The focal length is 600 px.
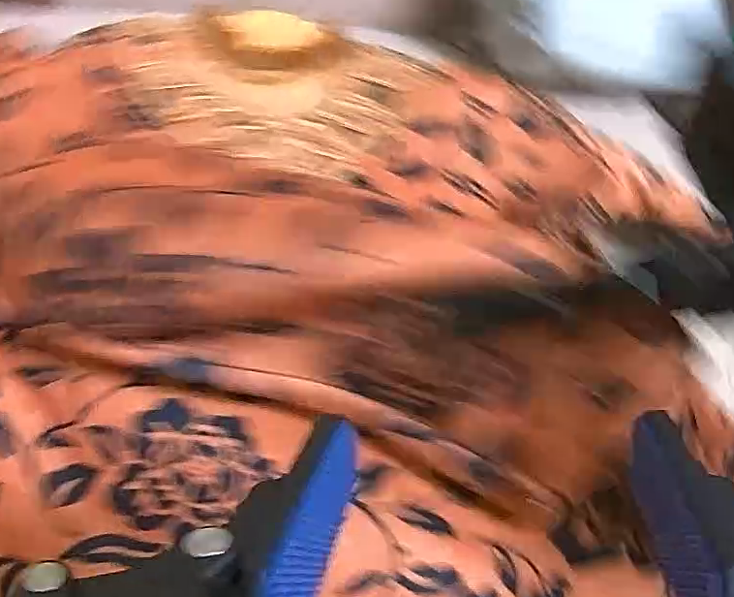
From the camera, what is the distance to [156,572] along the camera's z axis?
0.079 metres

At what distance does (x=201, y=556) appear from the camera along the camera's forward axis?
3.21 inches

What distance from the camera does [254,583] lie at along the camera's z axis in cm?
7.9

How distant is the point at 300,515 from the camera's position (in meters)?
0.095
